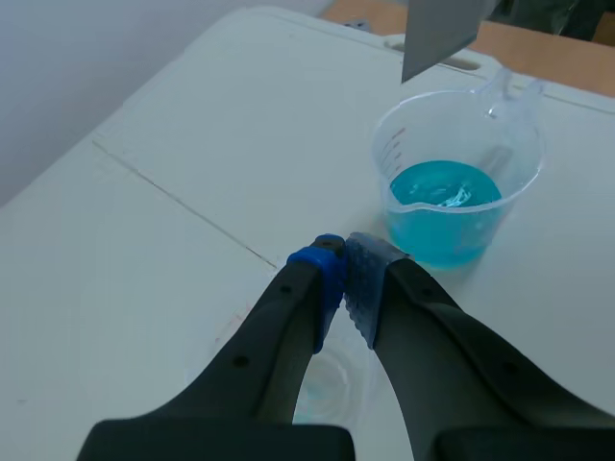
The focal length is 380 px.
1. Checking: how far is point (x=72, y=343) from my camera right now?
Somewhere near 11.6 in.
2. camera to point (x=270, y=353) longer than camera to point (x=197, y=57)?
No.
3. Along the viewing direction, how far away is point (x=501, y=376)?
It's about 2.5 in away.
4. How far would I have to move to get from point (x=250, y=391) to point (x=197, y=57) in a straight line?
About 18.8 in.
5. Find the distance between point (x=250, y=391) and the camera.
Estimated at 2.5 in.
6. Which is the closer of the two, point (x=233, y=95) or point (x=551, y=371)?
Pretty sure it's point (x=551, y=371).
